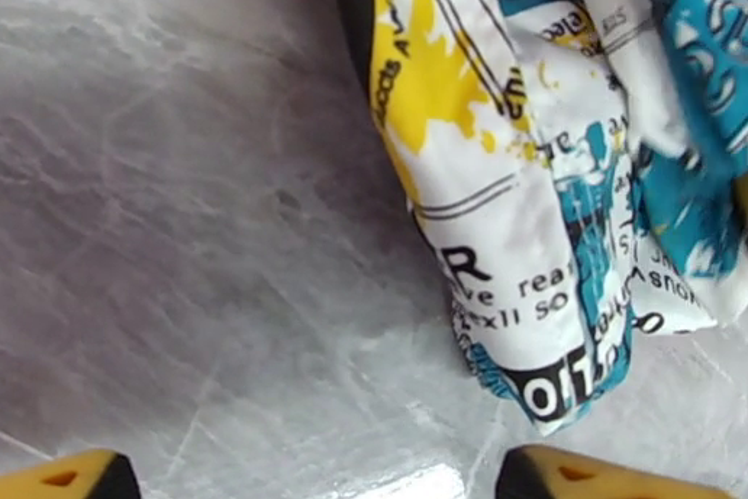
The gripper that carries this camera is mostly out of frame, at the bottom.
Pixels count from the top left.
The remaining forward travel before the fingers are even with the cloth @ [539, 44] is 7 centimeters.
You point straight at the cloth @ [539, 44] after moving 5 centimeters right and 5 centimeters up.
